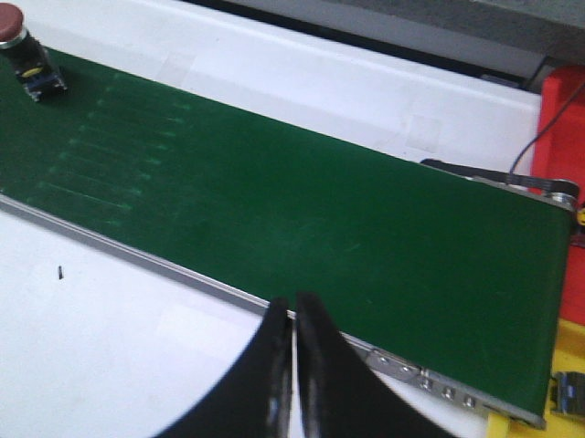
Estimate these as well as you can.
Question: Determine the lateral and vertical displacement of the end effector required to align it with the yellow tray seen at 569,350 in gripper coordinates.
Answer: Move the gripper 21.6 cm right and 16.0 cm down.

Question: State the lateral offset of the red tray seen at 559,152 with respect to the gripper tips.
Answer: 25.3 cm right, approximately.

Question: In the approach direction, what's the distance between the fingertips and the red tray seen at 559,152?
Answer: Still 33.0 cm.

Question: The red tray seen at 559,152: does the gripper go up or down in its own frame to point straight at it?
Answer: In the tool frame, the vertical direction toward the red tray seen at 559,152 is down.

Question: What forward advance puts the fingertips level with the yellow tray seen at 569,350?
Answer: 19.9 cm forward.

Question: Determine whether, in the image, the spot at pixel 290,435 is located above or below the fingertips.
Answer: The spot at pixel 290,435 appears below the fingertips in the image.

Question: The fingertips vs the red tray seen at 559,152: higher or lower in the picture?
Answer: In the picture, the fingertips appear lower than the red tray seen at 559,152.

